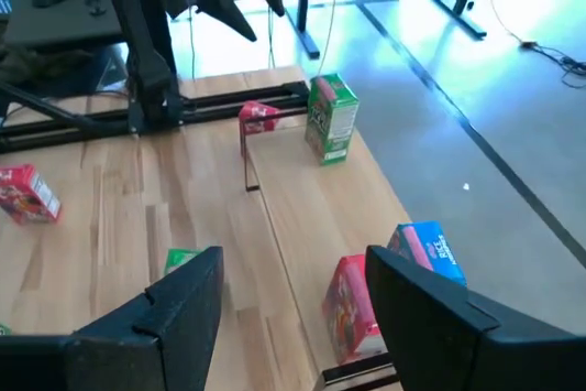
[request] Does the blue box at (418, 242) appear somewhere other than right of the photo's centre? Return JSON.
[reply] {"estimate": "no"}
[request] To drag the blue box at (418, 242) toward the centre of the photo, which way should it be pulled, right or left? Return JSON.
[reply] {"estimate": "left"}
